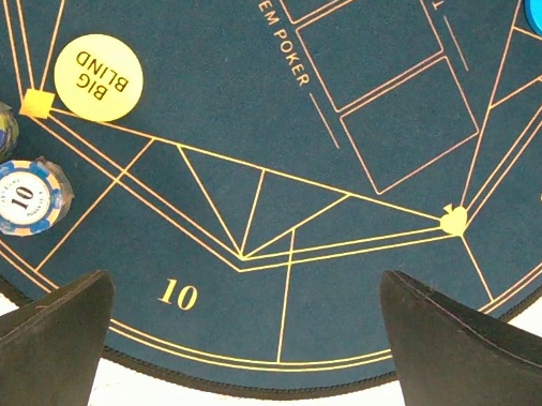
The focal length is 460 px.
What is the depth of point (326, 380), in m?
0.326
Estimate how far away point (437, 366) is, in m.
0.104
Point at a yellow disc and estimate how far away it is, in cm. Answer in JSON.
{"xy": [96, 66], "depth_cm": 27.0}
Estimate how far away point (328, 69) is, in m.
0.301
